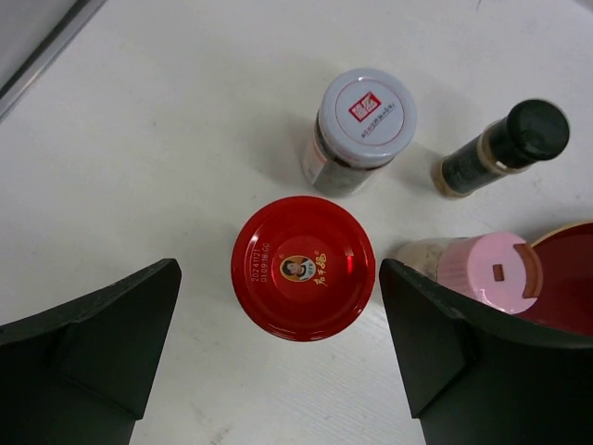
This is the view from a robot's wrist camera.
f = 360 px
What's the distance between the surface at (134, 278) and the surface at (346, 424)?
I'd say 231mm.
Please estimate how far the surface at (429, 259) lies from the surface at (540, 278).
Roughly 65mm in a straight line.
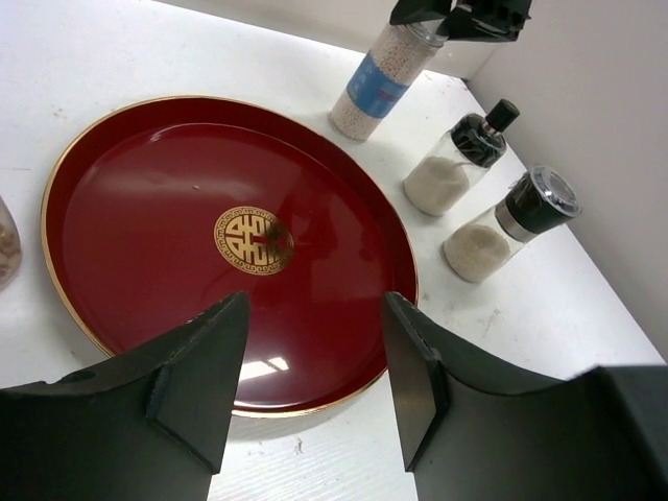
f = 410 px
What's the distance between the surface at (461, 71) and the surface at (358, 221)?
I'd say 558mm.
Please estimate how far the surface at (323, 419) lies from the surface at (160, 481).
Roughly 232mm in a straight line.
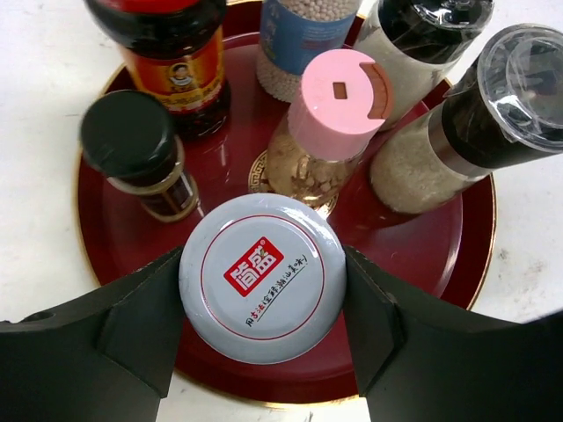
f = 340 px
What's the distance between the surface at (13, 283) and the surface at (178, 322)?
I'd say 174mm.
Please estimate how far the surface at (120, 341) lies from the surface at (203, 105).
Roughly 173mm in a straight line.
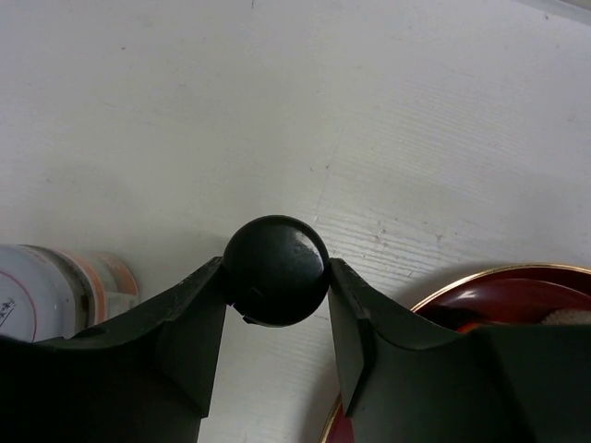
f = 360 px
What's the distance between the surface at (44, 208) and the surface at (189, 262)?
I'd say 97mm.
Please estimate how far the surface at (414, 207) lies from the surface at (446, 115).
Roughly 73mm in a straight line.
